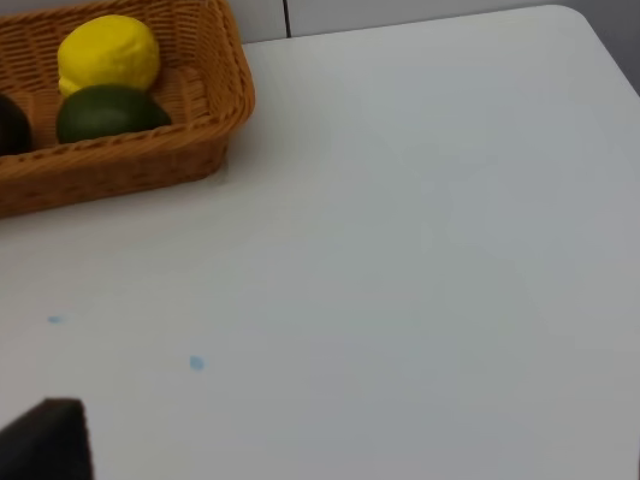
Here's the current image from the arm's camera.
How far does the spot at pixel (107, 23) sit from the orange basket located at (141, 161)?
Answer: About 128 mm.
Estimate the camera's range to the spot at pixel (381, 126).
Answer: About 561 mm.
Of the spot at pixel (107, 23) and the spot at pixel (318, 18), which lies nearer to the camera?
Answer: The spot at pixel (107, 23).
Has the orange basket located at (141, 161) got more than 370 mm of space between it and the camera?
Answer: Yes.
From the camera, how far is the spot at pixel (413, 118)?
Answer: About 564 mm.
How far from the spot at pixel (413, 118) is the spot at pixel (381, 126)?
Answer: About 26 mm.
